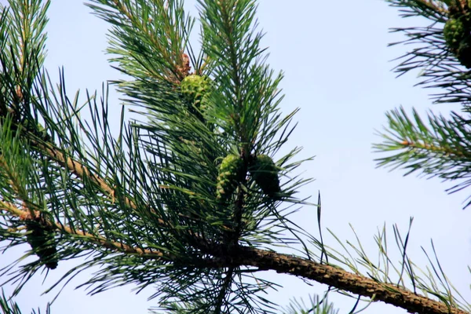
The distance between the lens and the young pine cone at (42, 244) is 649 mm.
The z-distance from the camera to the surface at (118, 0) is 757 mm.
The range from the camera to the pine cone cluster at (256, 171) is 645 mm.
